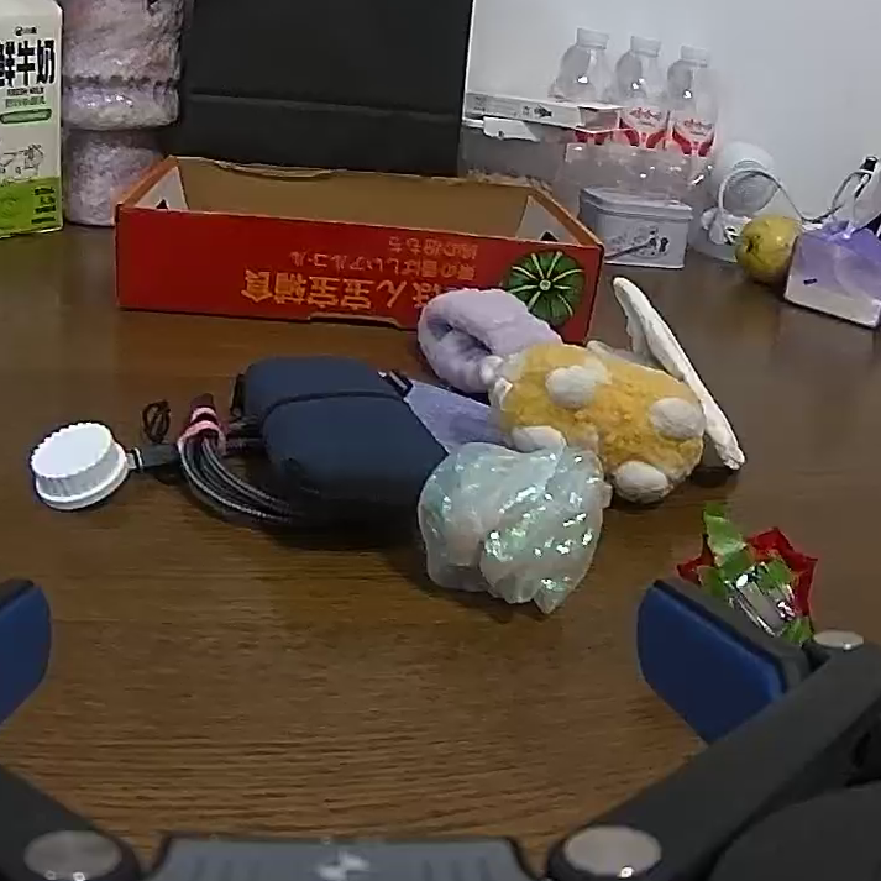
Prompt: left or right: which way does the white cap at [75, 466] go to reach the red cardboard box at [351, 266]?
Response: right

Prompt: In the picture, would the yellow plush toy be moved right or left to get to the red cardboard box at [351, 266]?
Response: left

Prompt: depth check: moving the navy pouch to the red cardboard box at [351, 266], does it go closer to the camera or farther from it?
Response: farther

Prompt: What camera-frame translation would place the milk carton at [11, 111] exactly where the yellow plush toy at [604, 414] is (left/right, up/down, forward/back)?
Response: right 399 millimeters; down 236 millimeters; back 336 millimeters

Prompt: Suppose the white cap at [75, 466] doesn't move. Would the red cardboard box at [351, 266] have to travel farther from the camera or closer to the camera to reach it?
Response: closer

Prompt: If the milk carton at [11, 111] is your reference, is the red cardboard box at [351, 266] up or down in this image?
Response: down

